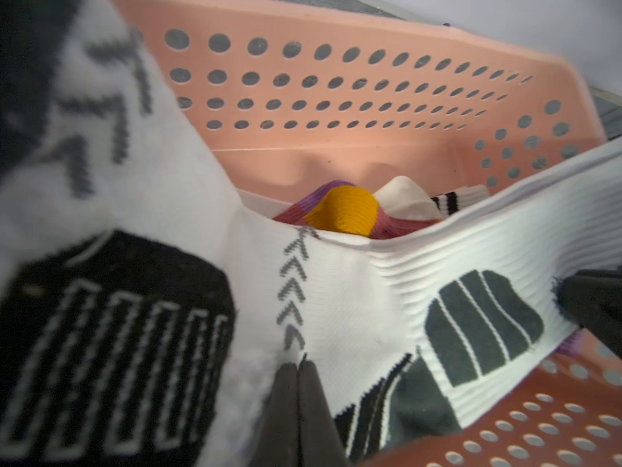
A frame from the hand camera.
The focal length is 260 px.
> What's the distance from my viewpoint to pixel 485,360? Roughly is fine. Spell it out.
Thirteen centimetres.
> What's the distance from my viewpoint to the maroon sock at 350,211? Roughly is fine. Spell it out.
Fourteen centimetres.
> What's the distance from my viewpoint to pixel 201,406? Roughly is fine. Spell it out.
Seven centimetres.
> What's the distance from my viewpoint to pixel 270,88? Roughly is fine. Spell it out.
Thirteen centimetres.
> What's the distance from my viewpoint to pixel 354,353? Roughly is fine. Spell it out.
Eleven centimetres.
> What's the distance from my viewpoint to pixel 415,243? Roughly is fine. Spell it out.
Thirteen centimetres.
